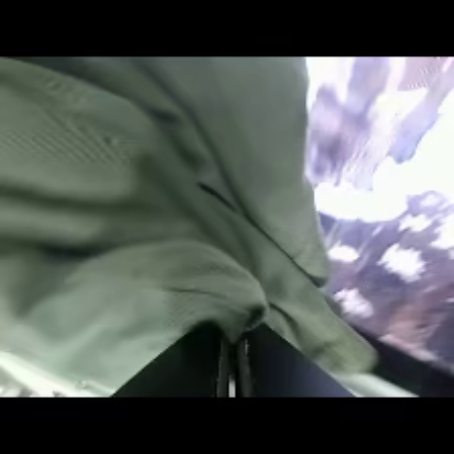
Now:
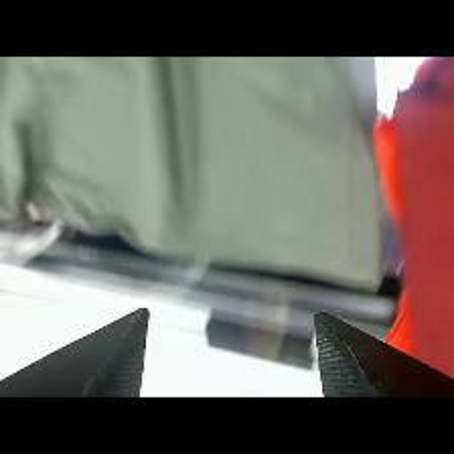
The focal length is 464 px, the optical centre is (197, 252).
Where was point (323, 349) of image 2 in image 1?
on the gripper
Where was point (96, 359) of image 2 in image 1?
on the gripper
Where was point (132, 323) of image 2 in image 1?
on the gripper
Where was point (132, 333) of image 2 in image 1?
on the gripper
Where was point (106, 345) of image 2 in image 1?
on the gripper
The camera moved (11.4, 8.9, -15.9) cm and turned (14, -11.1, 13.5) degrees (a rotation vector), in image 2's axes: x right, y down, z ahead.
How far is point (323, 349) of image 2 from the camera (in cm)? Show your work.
Match in image 1: it moves with the camera, so can't triangulate
Estimated depth ≈ 15.6 cm
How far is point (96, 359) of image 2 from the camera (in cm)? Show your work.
Match in image 1: it moves with the camera, so can't triangulate
Estimated depth ≈ 11.9 cm
